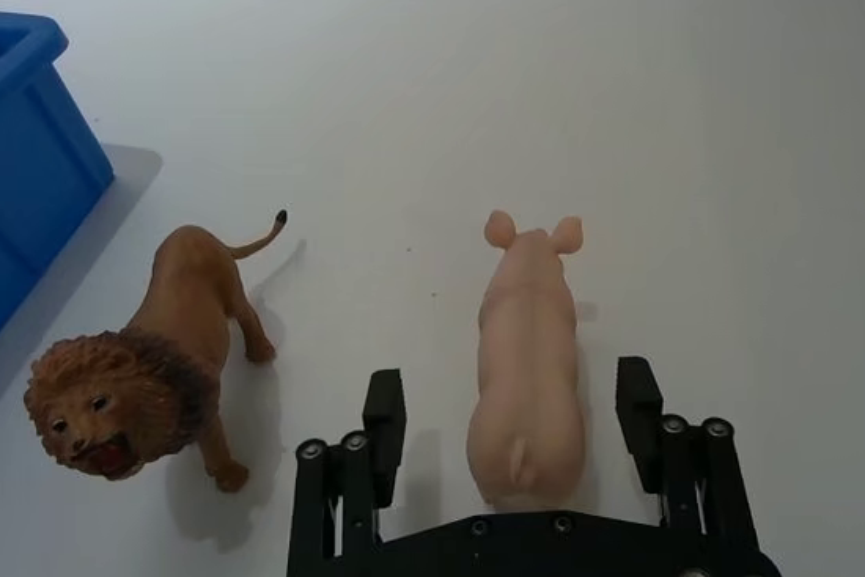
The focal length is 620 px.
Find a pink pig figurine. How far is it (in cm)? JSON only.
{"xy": [529, 323], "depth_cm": 17.3}
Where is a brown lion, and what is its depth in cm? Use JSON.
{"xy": [143, 352], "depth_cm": 14.5}
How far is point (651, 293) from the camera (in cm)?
22.9
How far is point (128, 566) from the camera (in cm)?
16.9
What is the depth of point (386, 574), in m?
0.10
